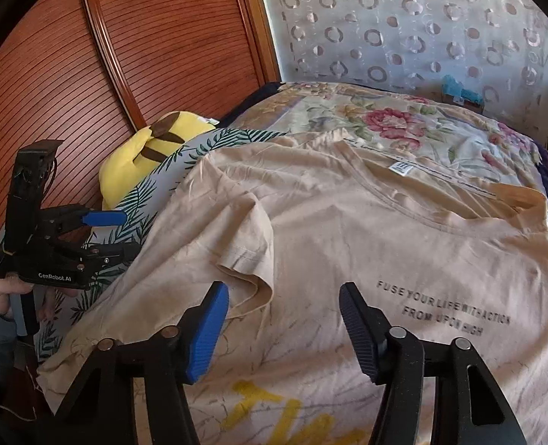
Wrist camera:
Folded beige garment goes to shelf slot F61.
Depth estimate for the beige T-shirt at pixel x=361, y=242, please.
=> Estimated at 18.9 centimeters.
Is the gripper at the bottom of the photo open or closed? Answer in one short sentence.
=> The gripper is open.
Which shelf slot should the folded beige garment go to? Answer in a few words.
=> Shelf slot F61
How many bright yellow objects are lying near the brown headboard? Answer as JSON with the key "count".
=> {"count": 1}
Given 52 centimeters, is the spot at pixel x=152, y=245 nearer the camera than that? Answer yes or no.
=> yes
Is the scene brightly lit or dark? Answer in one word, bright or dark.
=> Bright
